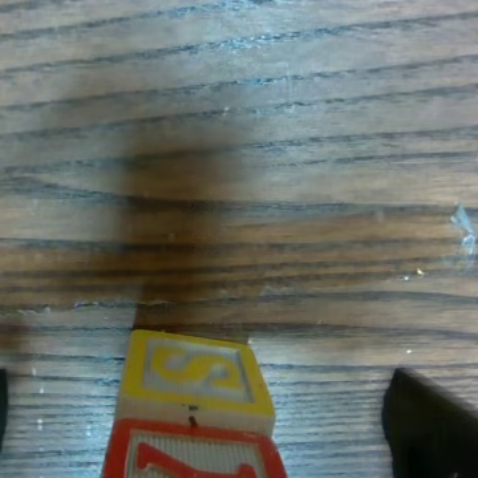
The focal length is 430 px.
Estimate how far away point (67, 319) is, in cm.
10.7
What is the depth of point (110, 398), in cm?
11.2
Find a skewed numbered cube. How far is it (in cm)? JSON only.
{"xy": [194, 384], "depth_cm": 8.8}
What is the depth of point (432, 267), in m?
0.106
